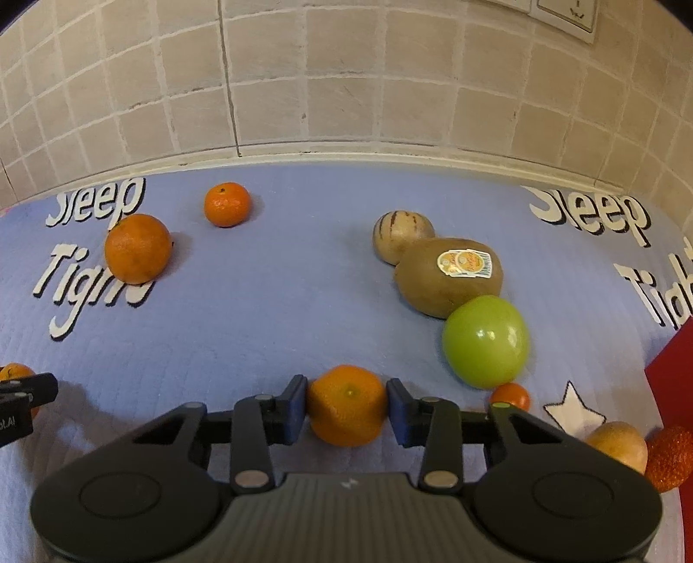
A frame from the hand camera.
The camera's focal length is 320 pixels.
Q: is the camera less than 44 centimeters away from point column 120, row 268
Return a boolean.
A: True
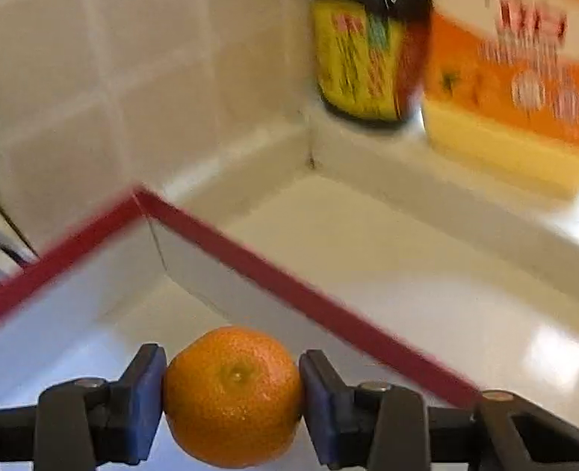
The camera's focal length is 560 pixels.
Q: is the camera less than 10 centimeters away from point column 512, row 366
Return a boolean.
A: False
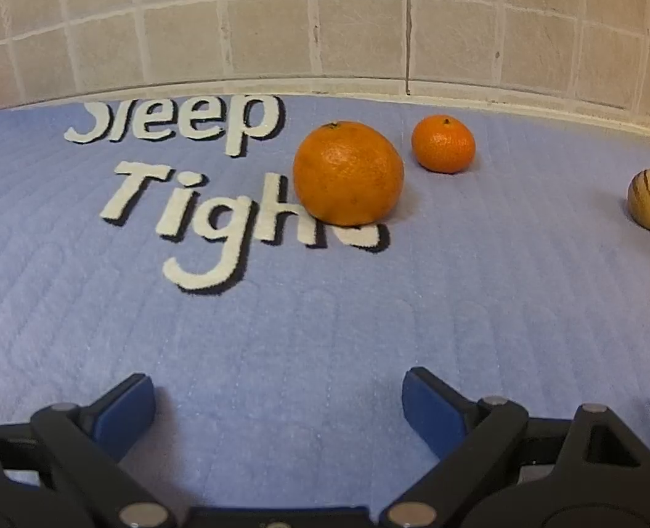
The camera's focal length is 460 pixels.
Q: is the camera less than 5.8 centimeters away from point column 567, row 427
Return a boolean.
A: False
